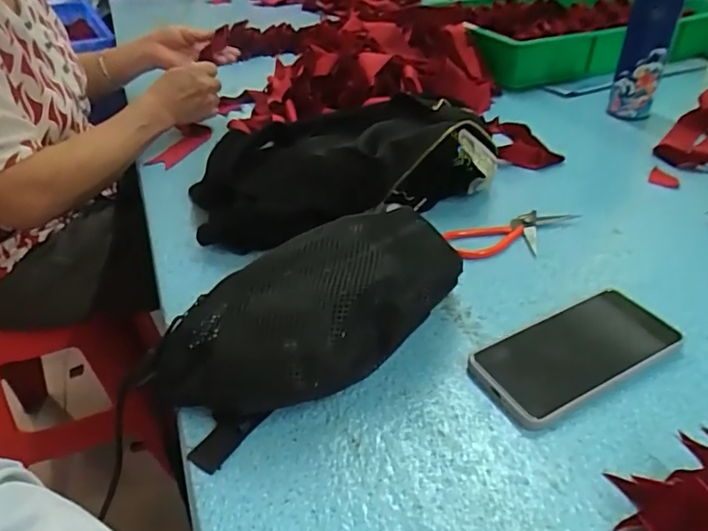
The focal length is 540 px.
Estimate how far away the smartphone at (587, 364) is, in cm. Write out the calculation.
Opposite edges: (491, 397), (655, 316)
Real size across the line of sight: about 14.6 cm
Size in the image = sqrt((655 - 491)^2 + (397 - 316)^2) = 183 px
Distance = focal length * real size / size in the image = 540 * 14.6 / 183 = 43.1 cm
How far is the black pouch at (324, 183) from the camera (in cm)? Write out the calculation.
Opposite edges: (192, 202), (491, 135)
Real size across the line of sight: about 35.2 cm
Size in the image = sqrt((491 - 192)^2 + (202 - 135)^2) = 306 px
Distance = focal length * real size / size in the image = 540 * 35.2 / 306 = 62.1 cm
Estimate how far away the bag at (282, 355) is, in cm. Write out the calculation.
Opposite edges: (167, 407), (442, 236)
Real size across the line of sight: about 25.2 cm
Size in the image = sqrt((442 - 167)^2 + (407 - 236)^2) = 324 px
Distance = focal length * real size / size in the image = 540 * 25.2 / 324 = 42.0 cm
